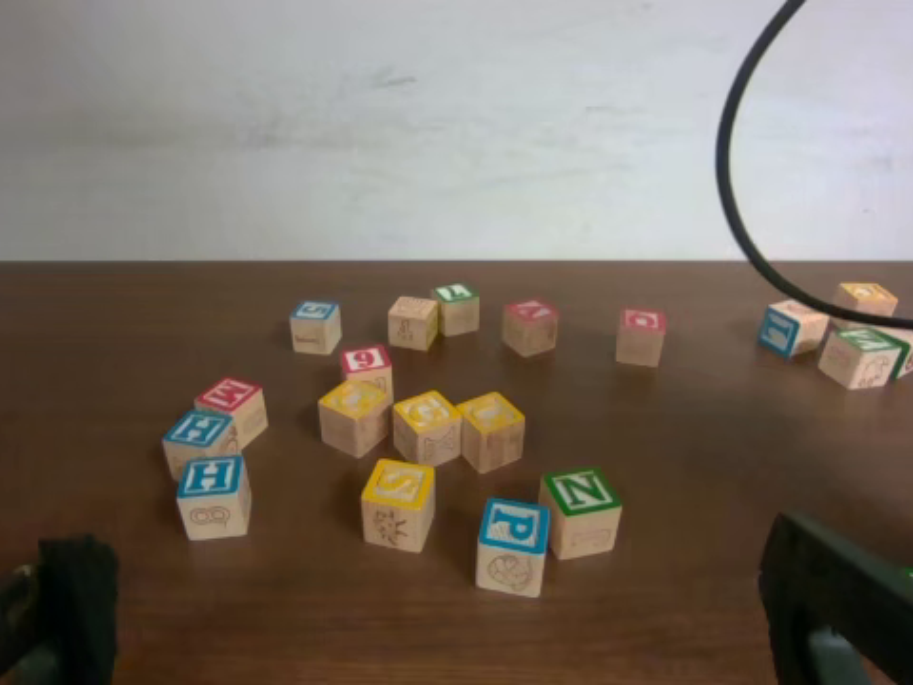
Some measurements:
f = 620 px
Which way should the gripper move sideways to back away from the stray cube at (514, 535), left or right, from the camera's view?
Left.

Suppose the stray cube at (514, 535) and the blue-faced cube at (213, 486) swapped positions. From the camera's view, which side of the blue-faced cube at (213, 486) would the stray cube at (514, 535) sit on, left or right?
Left.

